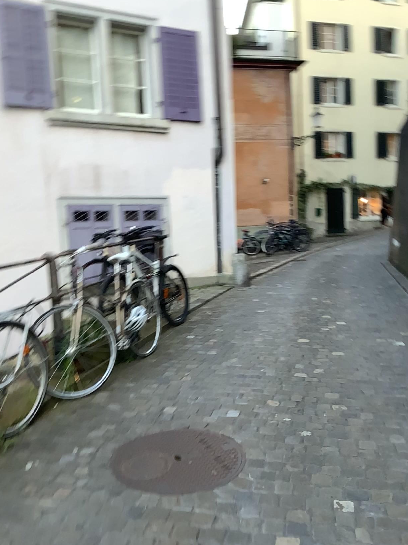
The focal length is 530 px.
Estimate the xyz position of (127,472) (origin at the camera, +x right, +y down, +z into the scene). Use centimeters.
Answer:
(-39, 102, 270)

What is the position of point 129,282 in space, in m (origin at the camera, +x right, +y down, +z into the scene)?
(-0.66, 0.09, 4.72)

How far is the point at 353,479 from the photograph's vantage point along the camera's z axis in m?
2.54

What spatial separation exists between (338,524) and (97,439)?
4.84 feet

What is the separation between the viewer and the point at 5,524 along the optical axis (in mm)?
2285

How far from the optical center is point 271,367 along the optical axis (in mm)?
4235

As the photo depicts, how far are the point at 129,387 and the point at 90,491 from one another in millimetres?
1458

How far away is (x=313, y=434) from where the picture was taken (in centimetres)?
302

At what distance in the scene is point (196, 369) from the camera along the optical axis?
4.33m

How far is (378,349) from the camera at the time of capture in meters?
4.50

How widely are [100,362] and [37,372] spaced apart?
1.02 meters

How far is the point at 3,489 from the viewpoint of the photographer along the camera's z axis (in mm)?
2581

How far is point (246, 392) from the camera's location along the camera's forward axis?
3742 mm

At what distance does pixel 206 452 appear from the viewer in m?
2.89

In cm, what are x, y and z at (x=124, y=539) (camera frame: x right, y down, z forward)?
(-32, 109, 215)

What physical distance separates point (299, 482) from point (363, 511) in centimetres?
35

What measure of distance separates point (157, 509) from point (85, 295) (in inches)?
96.8
